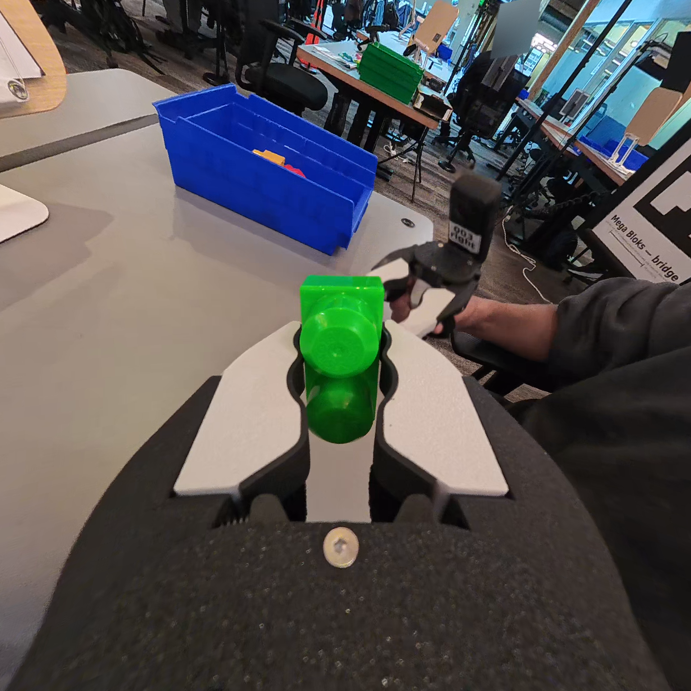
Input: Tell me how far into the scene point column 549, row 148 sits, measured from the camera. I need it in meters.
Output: 2.838 m.
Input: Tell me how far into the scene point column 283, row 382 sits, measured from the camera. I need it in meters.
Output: 0.090 m.
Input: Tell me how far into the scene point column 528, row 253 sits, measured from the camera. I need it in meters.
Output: 2.833 m.
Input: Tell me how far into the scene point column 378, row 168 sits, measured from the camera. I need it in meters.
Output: 2.720 m.
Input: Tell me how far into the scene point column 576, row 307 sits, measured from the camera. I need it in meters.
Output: 0.425 m.
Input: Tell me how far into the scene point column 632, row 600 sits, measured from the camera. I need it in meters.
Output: 0.264 m.
